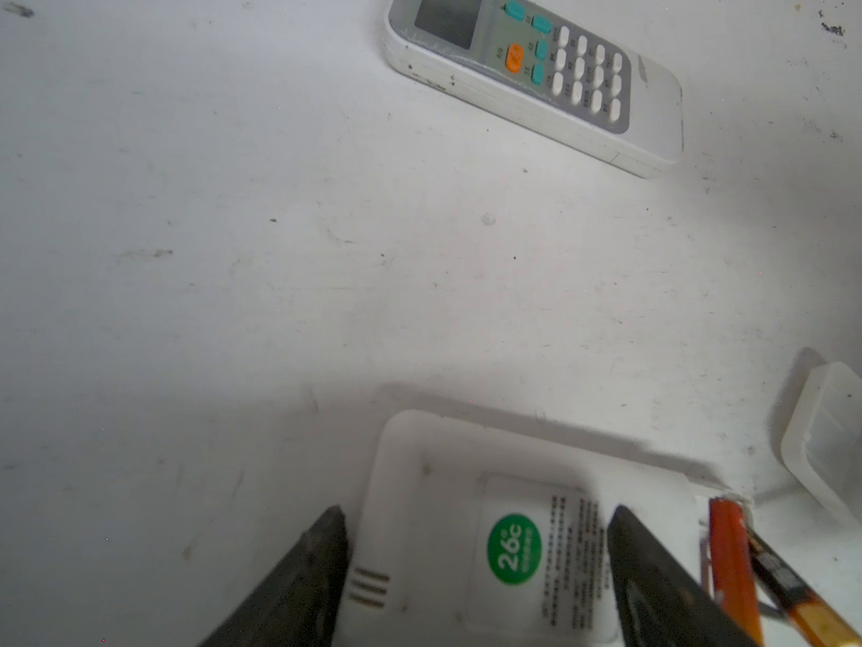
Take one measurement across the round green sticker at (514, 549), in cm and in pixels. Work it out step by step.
Physical span ~ 1.4 cm
Opposite edges: (487, 549), (541, 549)
Span in pixels = 541 - 487 = 54 px
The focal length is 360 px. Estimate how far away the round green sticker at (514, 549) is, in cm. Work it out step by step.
Distance = focal length * physical span / span in pixels = 360 * 1.4 / 54 = 9.3 cm
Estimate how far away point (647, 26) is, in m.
0.21
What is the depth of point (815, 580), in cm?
13.6
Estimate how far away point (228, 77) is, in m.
0.12
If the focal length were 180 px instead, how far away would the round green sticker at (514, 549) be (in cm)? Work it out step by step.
Distance = focal length * physical span / span in pixels = 180 * 1.4 / 54 = 4.7 cm
